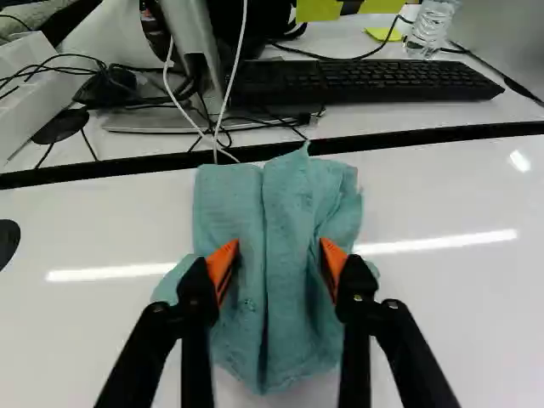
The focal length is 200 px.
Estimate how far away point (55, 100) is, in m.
0.317
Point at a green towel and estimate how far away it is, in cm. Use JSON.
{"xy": [276, 335], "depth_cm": 13.4}
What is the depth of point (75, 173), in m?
0.272
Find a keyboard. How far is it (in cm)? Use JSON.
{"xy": [265, 82], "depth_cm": 30.4}
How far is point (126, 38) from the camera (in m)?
0.316
